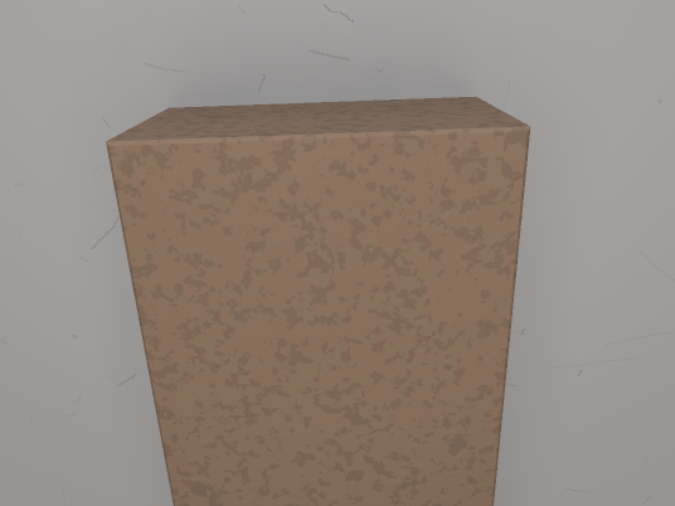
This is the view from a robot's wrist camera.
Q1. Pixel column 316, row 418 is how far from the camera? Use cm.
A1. 14.4cm.

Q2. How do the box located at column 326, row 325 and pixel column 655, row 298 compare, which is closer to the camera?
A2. The box located at column 326, row 325.

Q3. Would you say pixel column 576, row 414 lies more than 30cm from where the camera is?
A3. No.

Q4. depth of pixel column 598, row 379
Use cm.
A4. 20.0cm.

